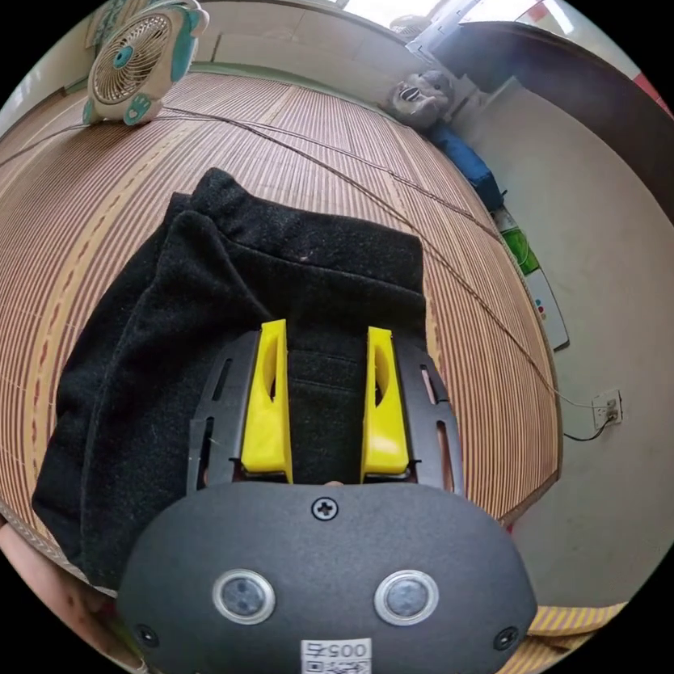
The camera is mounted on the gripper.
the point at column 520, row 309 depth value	49.5 cm
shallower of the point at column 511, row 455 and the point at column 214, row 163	the point at column 214, row 163
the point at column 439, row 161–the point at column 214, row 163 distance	93.4 cm
